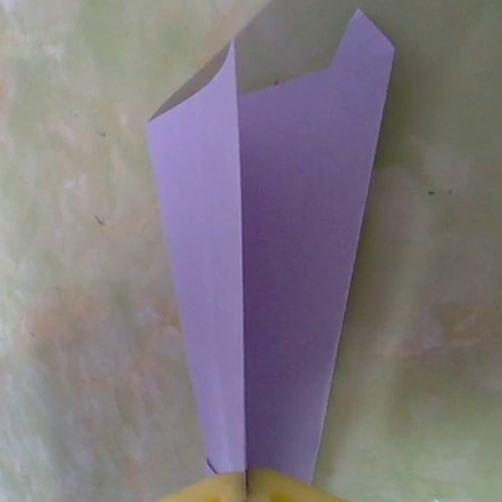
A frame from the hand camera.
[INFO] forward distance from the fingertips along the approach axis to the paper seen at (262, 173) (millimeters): 58
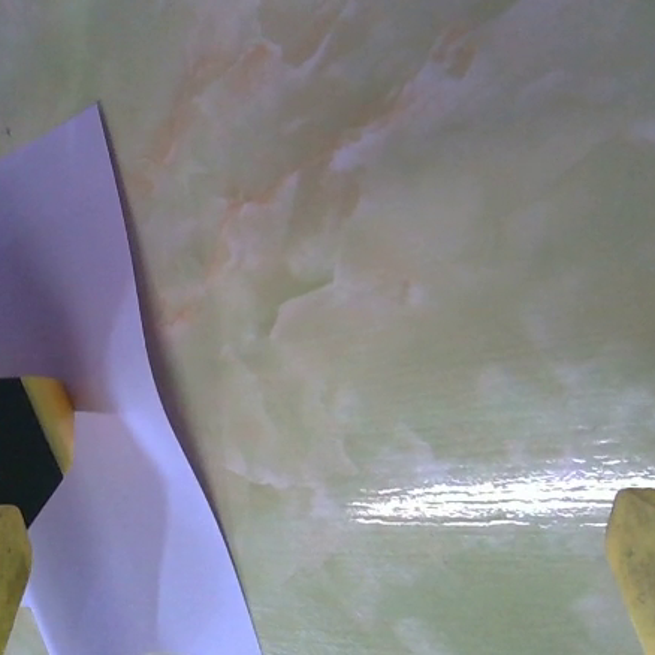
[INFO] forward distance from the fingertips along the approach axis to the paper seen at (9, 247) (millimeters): 136
